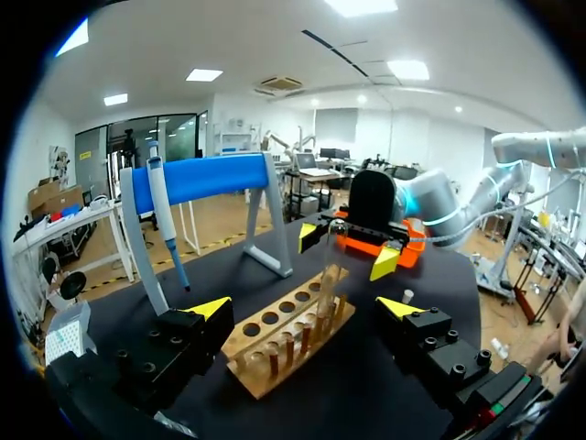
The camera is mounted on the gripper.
In three-dimensional space, how far apart are the rack at pixel (287, 331) and the spot at (353, 76)? Give it in m. ~4.03 metres
Can you measure the spot at (337, 84) to the spot at (238, 219)? Give it in m. ~3.46 metres
Find the depth of the rack at pixel (287, 331). Give it in m. ~0.28 metres
